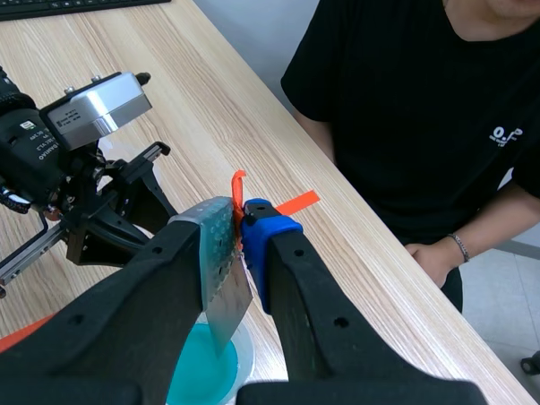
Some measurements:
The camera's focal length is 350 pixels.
**depth of the spot at pixel x=213, y=234
(A) 10.9 cm
(B) 6.8 cm**
A

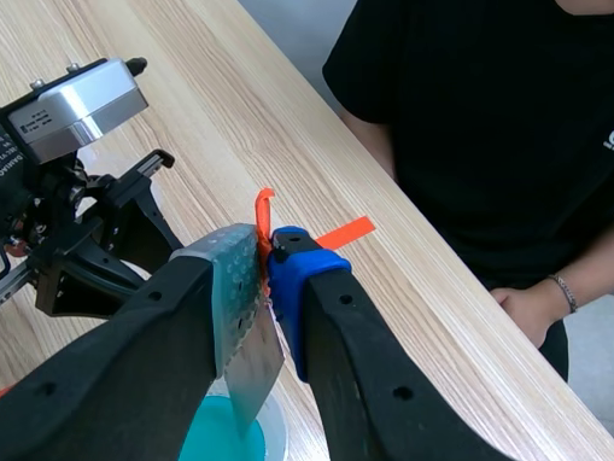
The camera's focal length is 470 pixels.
**depth of the spot at pixel x=566, y=83
(A) 45.4 cm
(B) 85.1 cm
(C) 24.2 cm
(D) 159.5 cm**
A

